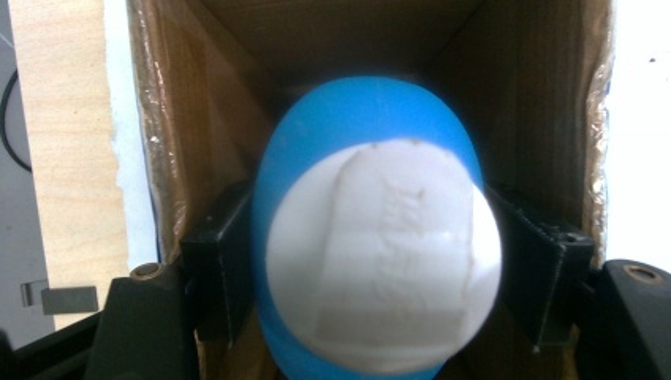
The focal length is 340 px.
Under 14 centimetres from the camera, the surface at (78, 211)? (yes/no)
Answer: no
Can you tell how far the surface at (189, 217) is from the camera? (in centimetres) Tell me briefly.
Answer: The distance from the camera to the surface at (189, 217) is 7.3 centimetres.
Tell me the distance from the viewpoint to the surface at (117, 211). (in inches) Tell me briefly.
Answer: The estimated depth of the surface at (117, 211) from the camera is 10.4 inches.
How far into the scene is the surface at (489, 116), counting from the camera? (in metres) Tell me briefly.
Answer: The depth of the surface at (489, 116) is 0.120 metres.
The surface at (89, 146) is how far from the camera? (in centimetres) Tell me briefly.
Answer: The distance between the lens and the surface at (89, 146) is 26.2 centimetres.
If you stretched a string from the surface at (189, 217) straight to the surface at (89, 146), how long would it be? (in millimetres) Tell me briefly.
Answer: The surface at (189, 217) and the surface at (89, 146) are 249 millimetres apart.
